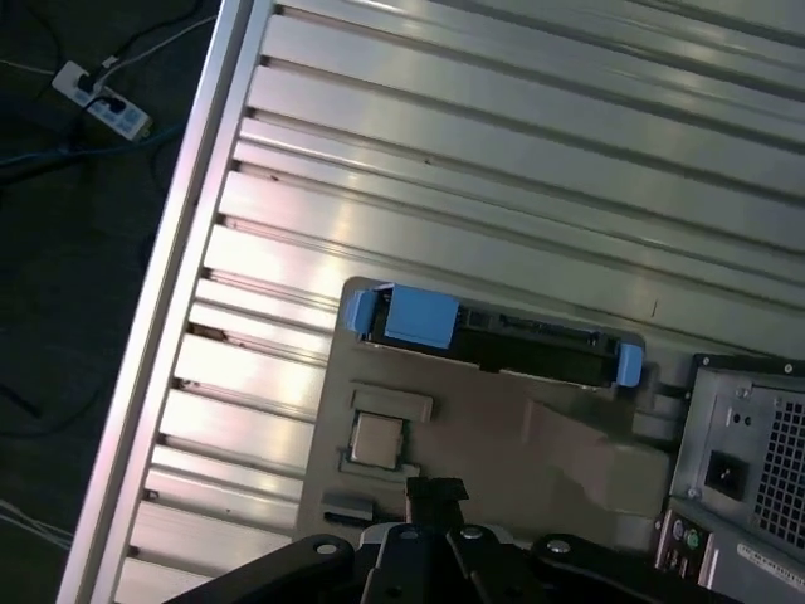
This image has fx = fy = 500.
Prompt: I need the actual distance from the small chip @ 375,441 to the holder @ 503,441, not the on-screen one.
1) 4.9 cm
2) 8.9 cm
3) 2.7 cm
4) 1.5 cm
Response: 2

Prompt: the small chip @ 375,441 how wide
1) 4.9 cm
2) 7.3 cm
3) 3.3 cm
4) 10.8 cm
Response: 3

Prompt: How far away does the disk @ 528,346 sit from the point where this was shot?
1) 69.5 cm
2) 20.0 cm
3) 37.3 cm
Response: 2

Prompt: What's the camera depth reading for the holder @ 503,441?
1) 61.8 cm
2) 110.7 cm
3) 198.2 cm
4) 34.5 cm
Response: 4

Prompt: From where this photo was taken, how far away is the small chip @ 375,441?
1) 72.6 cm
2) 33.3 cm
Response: 2

